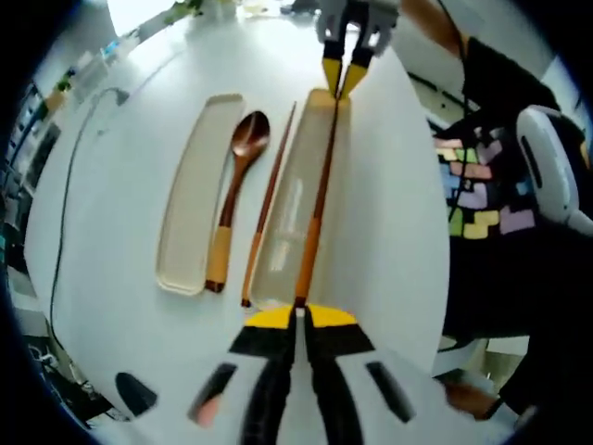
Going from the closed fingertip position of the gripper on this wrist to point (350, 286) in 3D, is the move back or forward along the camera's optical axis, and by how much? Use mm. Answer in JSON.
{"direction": "forward", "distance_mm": 27}

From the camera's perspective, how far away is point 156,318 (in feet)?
0.410

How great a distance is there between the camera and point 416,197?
183 millimetres

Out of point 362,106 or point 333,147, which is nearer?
point 333,147

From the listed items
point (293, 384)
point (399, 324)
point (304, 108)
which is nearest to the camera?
point (293, 384)

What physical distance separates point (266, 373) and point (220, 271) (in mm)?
107

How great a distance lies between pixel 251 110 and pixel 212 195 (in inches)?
4.61

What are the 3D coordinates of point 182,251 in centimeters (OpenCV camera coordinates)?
(-10.7, 2.7, 14.7)

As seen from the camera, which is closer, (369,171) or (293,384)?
(293,384)

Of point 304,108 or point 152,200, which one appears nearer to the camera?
point 152,200

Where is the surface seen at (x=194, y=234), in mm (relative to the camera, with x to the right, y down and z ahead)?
(-96, 12, 153)

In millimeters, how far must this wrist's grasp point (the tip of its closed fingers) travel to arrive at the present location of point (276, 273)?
33

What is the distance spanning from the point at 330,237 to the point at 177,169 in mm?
170

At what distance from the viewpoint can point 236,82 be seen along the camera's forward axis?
0.222 metres

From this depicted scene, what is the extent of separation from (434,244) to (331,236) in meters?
0.114

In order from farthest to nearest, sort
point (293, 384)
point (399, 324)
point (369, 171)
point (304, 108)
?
point (304, 108)
point (369, 171)
point (399, 324)
point (293, 384)

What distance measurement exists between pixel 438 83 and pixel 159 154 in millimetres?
2558

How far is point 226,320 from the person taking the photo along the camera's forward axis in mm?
134

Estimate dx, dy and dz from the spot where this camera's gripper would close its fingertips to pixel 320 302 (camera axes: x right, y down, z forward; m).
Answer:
(0.017, 0.015, 0.021)

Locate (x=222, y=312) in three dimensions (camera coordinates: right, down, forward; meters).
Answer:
(-0.065, 0.075, 0.136)

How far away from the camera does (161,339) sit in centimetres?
11.9

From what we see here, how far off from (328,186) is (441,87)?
248.1 centimetres

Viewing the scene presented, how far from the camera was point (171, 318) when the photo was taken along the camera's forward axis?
0.420ft

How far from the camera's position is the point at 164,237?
149 millimetres

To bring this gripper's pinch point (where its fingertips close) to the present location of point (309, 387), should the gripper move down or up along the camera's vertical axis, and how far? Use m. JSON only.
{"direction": "down", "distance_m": 0.091}

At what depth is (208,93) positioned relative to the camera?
0.699ft

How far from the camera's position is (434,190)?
0.190 m
